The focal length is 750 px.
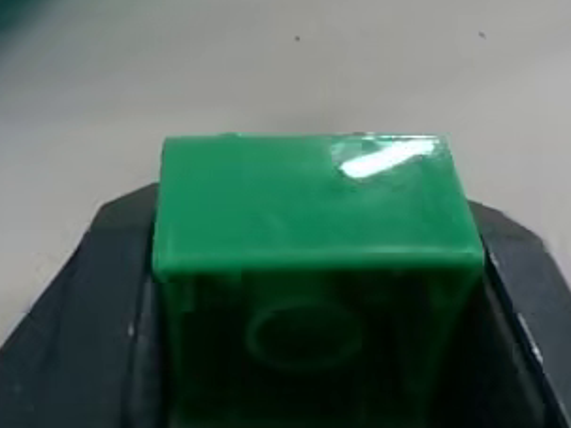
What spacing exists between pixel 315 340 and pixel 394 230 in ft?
0.05

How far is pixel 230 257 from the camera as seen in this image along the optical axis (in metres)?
0.07

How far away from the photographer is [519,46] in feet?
0.49

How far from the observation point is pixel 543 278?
0.246 feet

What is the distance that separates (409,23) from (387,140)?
0.08 meters

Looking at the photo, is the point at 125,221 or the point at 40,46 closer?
the point at 125,221

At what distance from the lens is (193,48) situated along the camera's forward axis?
155 mm

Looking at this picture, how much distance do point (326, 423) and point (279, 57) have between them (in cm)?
8.8

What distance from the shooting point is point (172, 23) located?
0.16 metres

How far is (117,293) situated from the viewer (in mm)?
69

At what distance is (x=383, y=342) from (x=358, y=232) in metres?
0.01

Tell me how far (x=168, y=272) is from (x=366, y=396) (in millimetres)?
29

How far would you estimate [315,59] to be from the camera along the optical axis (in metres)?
0.15

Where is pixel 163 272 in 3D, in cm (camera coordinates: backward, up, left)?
(-7.1, -0.6, 1.2)

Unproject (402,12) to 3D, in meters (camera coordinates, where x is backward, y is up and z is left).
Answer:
(-0.159, 0.043, -0.025)

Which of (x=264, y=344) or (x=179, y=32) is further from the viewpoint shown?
(x=179, y=32)

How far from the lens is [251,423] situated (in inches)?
3.30

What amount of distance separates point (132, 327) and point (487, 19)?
0.12 m

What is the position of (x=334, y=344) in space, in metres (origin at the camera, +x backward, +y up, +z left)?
(-0.080, -0.014, -0.005)

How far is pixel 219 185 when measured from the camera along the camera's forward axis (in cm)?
7.7
